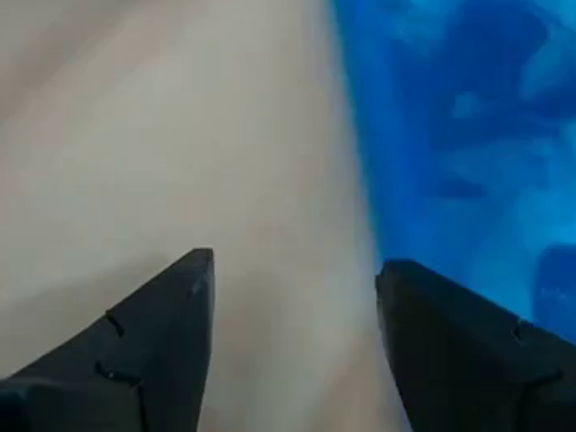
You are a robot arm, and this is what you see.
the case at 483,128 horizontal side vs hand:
Right.
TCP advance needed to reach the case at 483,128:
4.5 in.
